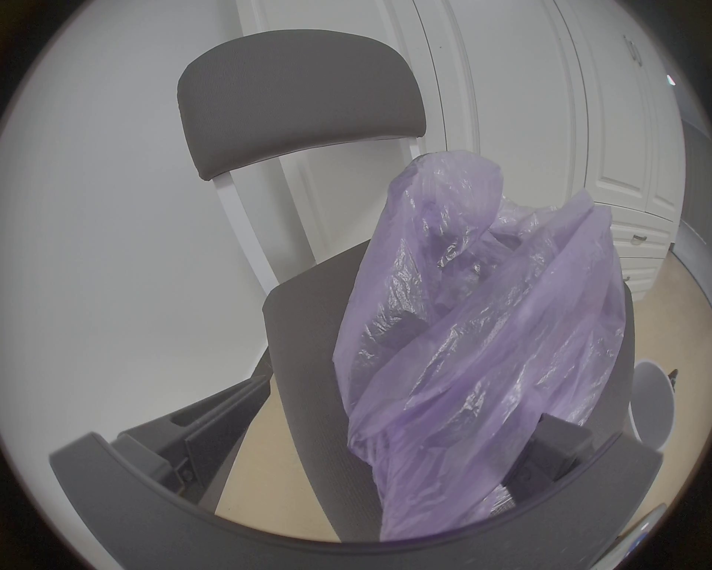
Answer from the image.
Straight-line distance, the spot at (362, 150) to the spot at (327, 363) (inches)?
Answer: The distance is about 16.6 inches.
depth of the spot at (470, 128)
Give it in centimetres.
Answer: 29.4 centimetres.
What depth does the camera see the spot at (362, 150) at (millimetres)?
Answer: I'd estimate 365 millimetres.
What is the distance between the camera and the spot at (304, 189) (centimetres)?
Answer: It's 44.7 centimetres away.
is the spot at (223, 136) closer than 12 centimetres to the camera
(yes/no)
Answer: no
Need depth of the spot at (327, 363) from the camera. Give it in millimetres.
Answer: Around 147 millimetres.
